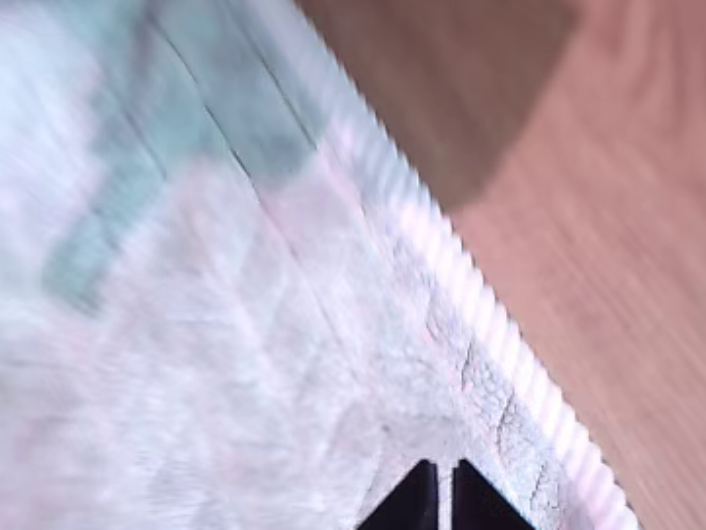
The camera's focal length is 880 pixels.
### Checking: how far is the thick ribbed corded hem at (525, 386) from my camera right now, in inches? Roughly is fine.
9 inches

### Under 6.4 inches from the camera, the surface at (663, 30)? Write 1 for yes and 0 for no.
0

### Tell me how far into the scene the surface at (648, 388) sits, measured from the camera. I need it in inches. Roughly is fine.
9 inches

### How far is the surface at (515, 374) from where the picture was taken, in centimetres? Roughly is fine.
24 centimetres

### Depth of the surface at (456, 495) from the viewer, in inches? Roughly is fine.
4 inches

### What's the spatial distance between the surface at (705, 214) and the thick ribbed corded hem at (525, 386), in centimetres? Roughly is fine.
8 centimetres

